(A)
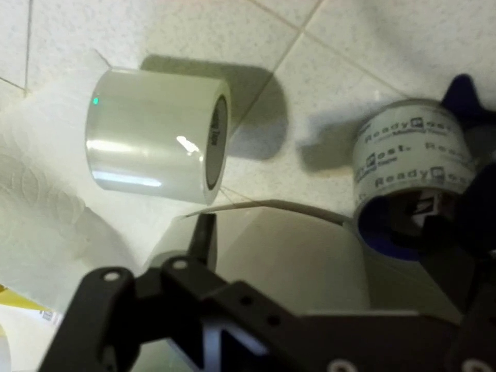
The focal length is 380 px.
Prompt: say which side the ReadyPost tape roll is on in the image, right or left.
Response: Left.

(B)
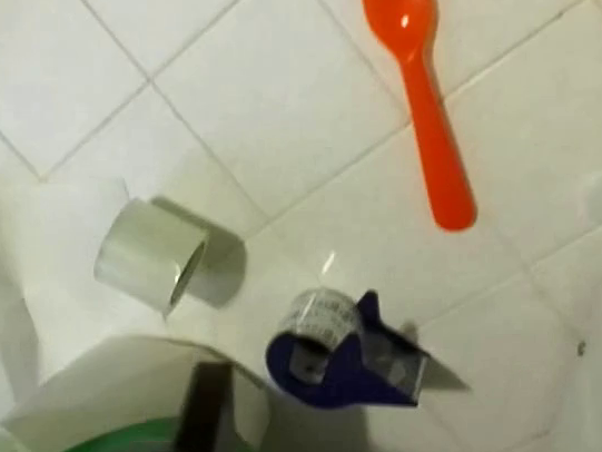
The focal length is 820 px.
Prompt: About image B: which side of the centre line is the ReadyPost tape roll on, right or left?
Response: Left.

